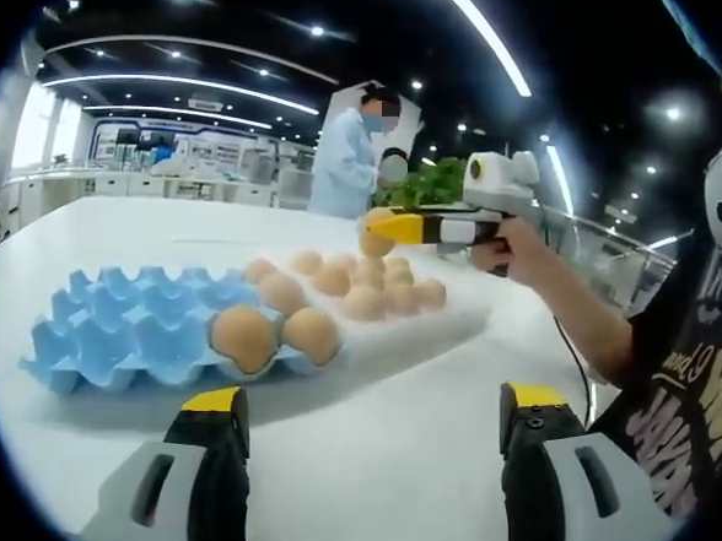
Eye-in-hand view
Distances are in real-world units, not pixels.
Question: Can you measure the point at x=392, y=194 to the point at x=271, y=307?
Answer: 0.84 meters

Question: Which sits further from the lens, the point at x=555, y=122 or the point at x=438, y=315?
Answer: the point at x=555, y=122

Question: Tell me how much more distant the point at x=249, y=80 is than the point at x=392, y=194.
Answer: 2.55 meters

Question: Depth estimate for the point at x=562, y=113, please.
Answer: 2.14 meters

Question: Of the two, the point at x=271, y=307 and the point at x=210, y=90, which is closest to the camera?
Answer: the point at x=271, y=307

